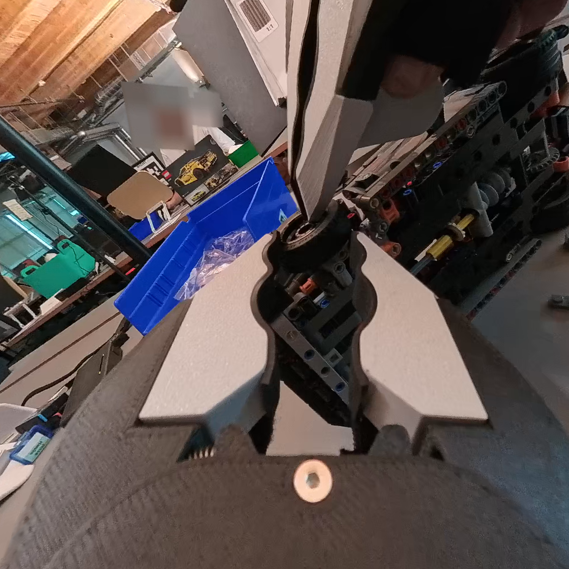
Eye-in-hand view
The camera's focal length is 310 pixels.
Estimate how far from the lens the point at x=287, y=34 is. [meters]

0.134

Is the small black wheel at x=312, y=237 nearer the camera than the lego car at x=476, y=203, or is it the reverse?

small black wheel

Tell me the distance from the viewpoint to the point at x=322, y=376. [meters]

0.165

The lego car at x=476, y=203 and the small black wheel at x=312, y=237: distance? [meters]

0.113

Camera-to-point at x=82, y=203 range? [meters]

0.839

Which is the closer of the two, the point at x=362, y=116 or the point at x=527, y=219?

point at x=362, y=116

